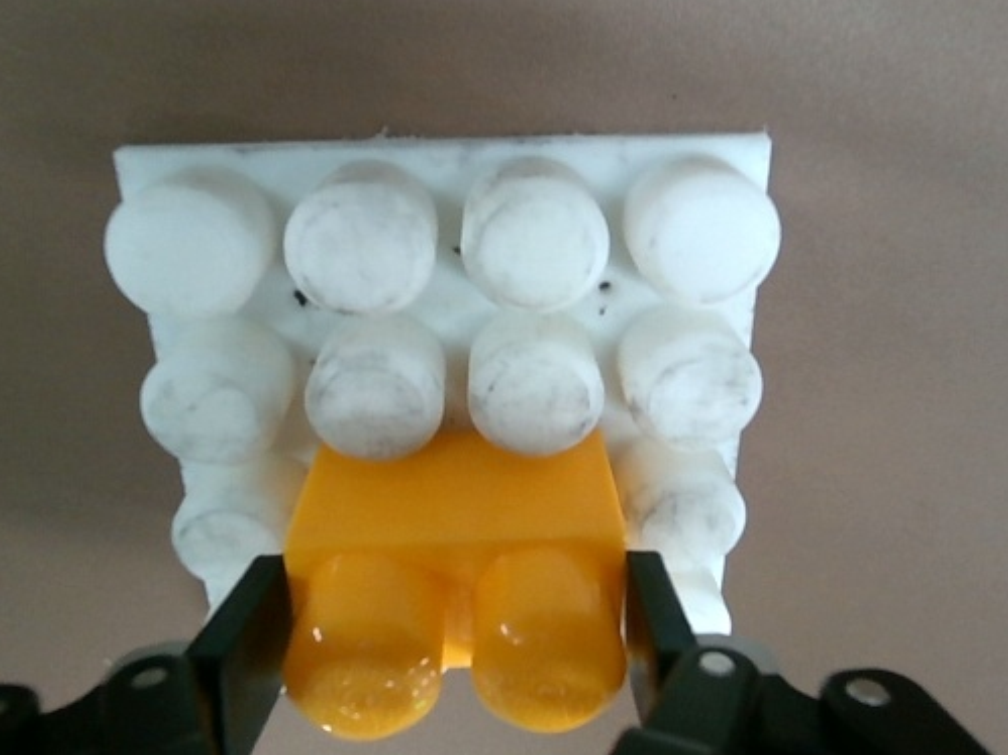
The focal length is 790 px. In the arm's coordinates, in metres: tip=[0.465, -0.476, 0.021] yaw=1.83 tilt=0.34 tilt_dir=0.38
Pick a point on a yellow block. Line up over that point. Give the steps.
Yellow block: pixel (457, 574)
Spot straight below the gripper: (460, 585)
Offset right in the picture ≈ 0.000 m
Offset up in the picture ≈ 0.017 m
Picture right, in the arm's axes = (cos(yaw), sin(yaw)) = (cos(1.83), sin(1.83)) = (-0.256, 0.967)
Picture up, in the arm's axes = (-sin(yaw), cos(yaw)) = (-0.967, -0.256)
Move = offset right × picture right + offset up × picture up = 0.000 × (-0.256, 0.967) + 0.017 × (-0.967, -0.256) = (-0.016, -0.004) m
Goal = tip + move = (0.465, -0.476) + (-0.016, -0.004) = (0.449, -0.480) m
Length of the move = √((-0.016)² + (-0.004)²) = 0.016 m
Lined up before the move (within 0.02 m)? 0.016 < 0.02, so yes
